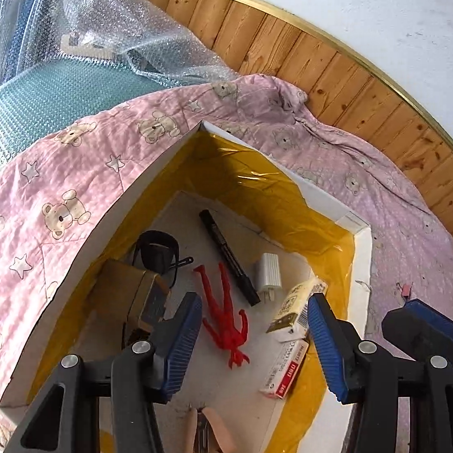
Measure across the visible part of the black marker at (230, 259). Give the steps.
Actual span ≈ 13.4 cm
Edge pixels: (203, 210), (255, 304)
Apparent span = √((255 − 203)² + (304 − 210)²) = 107 px
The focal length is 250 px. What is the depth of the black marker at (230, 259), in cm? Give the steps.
Depth = focal length × actual span ÷ apparent span = 250 × 13.4 ÷ 107 = 31.3 cm
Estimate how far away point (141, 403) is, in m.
0.05
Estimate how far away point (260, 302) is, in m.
0.30
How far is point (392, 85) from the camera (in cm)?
43.5
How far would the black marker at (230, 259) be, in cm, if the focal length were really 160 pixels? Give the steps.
Depth = focal length × actual span ÷ apparent span = 160 × 13.4 ÷ 107 = 20.0 cm
